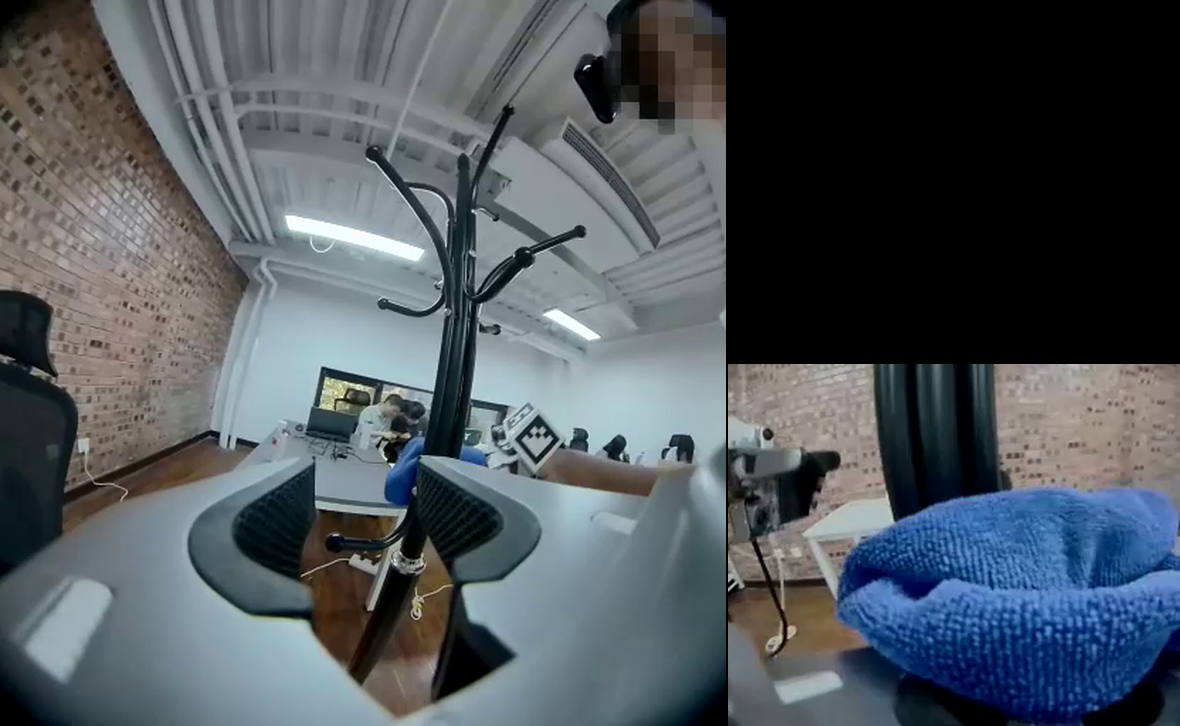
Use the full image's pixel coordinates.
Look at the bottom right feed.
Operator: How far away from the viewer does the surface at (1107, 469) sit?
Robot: 160.0 cm.
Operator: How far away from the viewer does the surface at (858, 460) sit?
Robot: 180.2 cm.
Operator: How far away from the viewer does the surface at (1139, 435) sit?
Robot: 140.0 cm.
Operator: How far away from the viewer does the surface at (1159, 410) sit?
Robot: 125.1 cm.
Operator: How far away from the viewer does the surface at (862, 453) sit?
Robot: 177.3 cm.
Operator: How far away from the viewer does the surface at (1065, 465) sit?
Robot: 164.4 cm.
